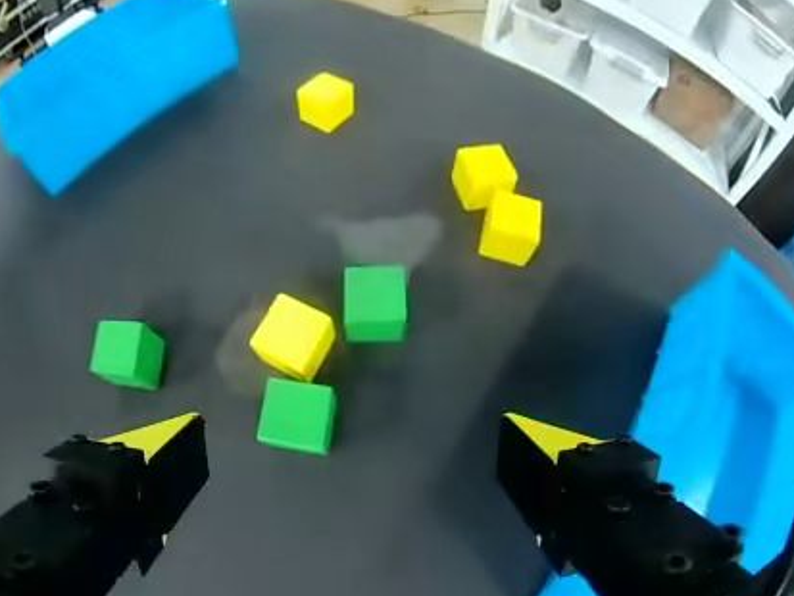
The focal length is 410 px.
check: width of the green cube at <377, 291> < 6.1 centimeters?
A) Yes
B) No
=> A)
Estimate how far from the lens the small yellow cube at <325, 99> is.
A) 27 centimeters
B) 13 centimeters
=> A)
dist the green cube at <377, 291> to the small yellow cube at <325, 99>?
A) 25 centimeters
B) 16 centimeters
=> B)
